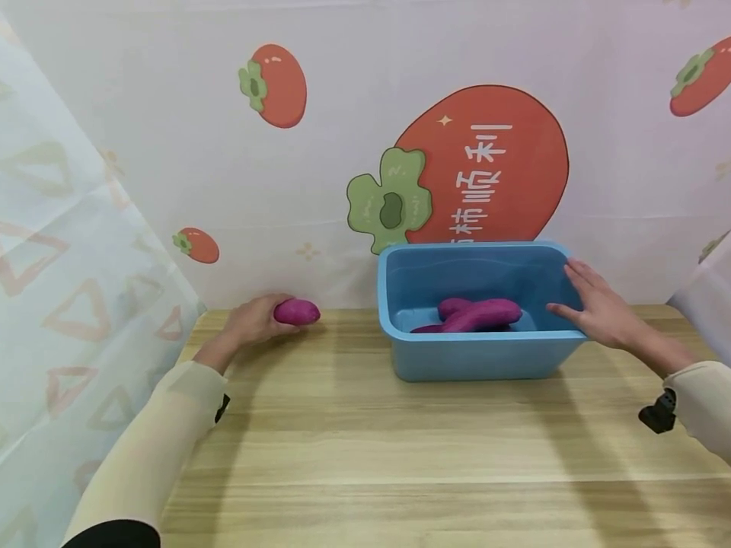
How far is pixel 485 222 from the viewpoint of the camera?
0.595m

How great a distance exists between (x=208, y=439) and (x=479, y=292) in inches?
21.56

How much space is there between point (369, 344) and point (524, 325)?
1.020 ft

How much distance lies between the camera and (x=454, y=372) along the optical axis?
22.92 inches

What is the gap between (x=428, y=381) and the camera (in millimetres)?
608

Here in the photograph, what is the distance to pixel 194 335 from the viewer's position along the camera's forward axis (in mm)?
717

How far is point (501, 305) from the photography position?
1.972ft

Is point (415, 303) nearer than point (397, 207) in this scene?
No

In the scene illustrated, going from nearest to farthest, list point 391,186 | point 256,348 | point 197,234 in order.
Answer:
point 391,186, point 197,234, point 256,348

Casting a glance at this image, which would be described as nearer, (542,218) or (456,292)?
(542,218)

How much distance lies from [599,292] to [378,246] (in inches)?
13.90

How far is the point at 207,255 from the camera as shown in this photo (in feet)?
2.052

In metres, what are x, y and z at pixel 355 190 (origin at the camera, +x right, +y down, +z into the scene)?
(-0.015, -0.138, 0.530)

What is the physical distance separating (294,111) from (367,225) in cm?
22.4

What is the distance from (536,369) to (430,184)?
383mm

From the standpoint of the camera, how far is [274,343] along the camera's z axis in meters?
0.707

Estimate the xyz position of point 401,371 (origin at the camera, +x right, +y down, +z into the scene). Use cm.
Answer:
(6.2, 18.4, 59.7)

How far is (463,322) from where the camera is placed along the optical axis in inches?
23.36

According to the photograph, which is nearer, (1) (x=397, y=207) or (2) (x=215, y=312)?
(1) (x=397, y=207)

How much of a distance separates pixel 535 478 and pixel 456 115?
55.1 centimetres

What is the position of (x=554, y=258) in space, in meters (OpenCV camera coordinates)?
(0.338, -0.031, 0.614)

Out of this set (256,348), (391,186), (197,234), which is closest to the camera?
(391,186)

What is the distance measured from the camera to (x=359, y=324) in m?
0.711
